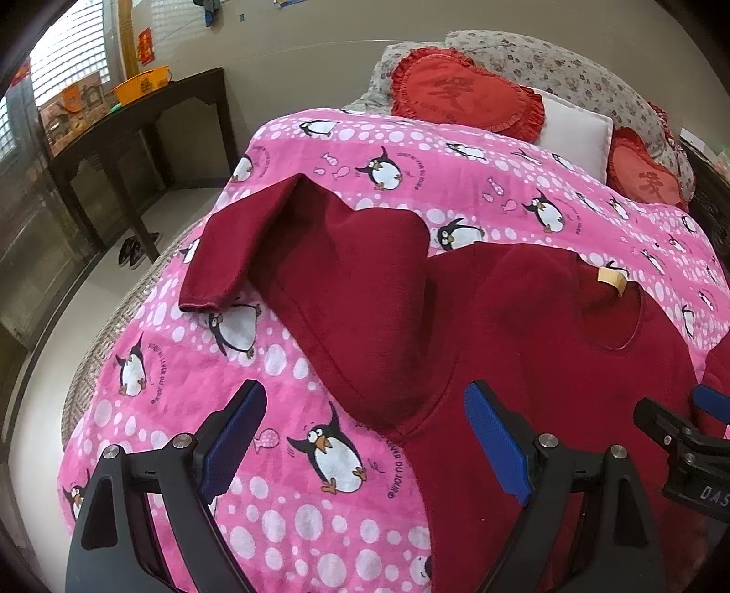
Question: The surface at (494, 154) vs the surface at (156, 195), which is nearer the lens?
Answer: The surface at (494, 154).

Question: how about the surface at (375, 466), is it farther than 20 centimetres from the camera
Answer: No.

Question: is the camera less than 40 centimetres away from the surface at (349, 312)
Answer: Yes.

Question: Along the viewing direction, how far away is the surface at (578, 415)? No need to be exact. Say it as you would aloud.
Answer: Fifteen centimetres.

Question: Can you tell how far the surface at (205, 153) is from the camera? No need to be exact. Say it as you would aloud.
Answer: One hundred forty-two centimetres.

